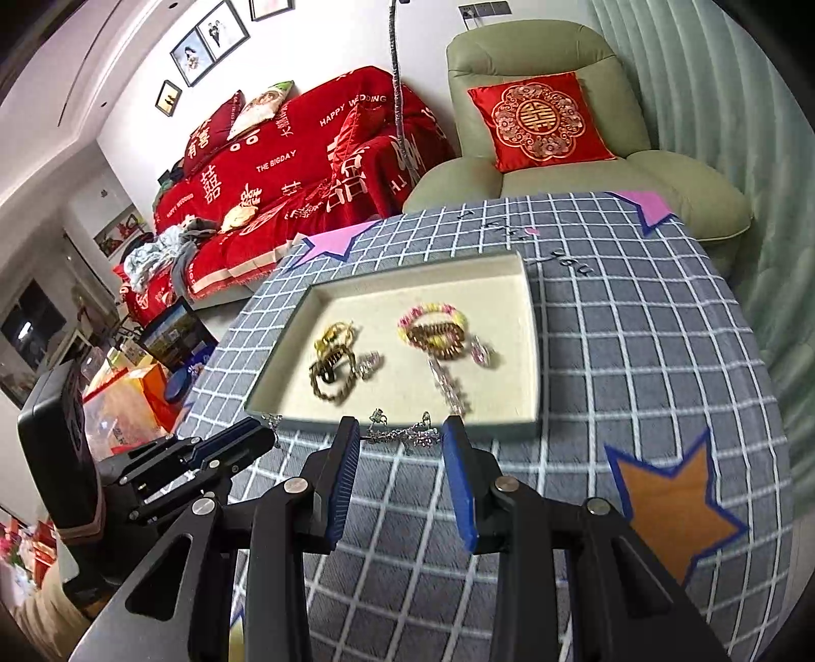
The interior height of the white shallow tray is 2.8 cm.
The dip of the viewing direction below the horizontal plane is 42 degrees.
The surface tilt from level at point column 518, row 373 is 0 degrees.
